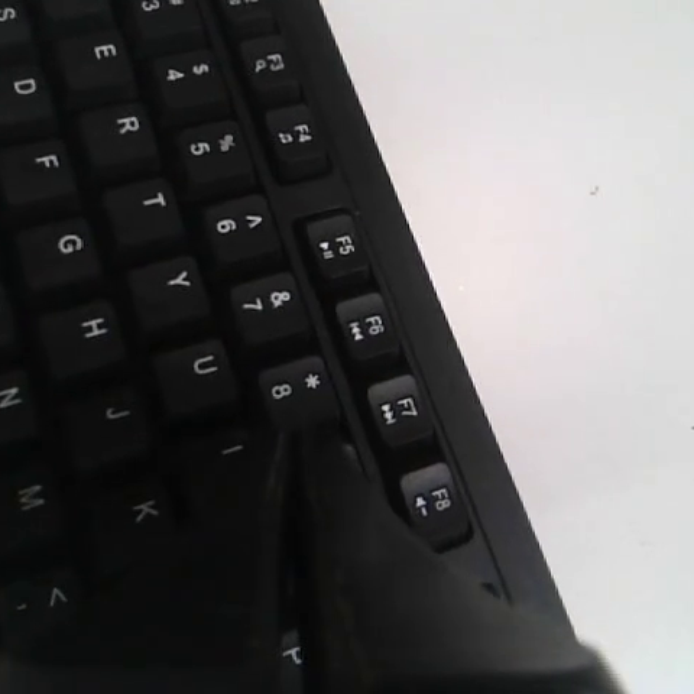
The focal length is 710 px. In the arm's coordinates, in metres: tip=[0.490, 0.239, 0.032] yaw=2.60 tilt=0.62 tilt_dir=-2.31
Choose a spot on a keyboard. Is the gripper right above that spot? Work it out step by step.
Keyboard: at (119, 249)
Going straight down, the gripper lands at: (276, 516)
Offset right in the picture ≈ -0.034 m
Offset up in the picture ≈ 0.053 m
Picture right, in the arm's axes = (cos(yaw), sin(yaw)) = (cos(2.60), sin(2.60)) = (-0.857, 0.516)
Picture up, in the arm's axes = (-sin(yaw), cos(yaw)) = (-0.516, -0.857)
Move = offset right × picture right + offset up × picture up = -0.034 × (-0.857, 0.516) + 0.053 × (-0.516, -0.857) = (0.002, -0.063) m
Goal = tip + move = (0.490, 0.239) + (0.002, -0.063) = (0.492, 0.176) m
Distance to move = √(0.002² + (-0.063)²) = 0.063 m
Lined up (within 0.02 m)? 0.063 ≥ 0.02, so no
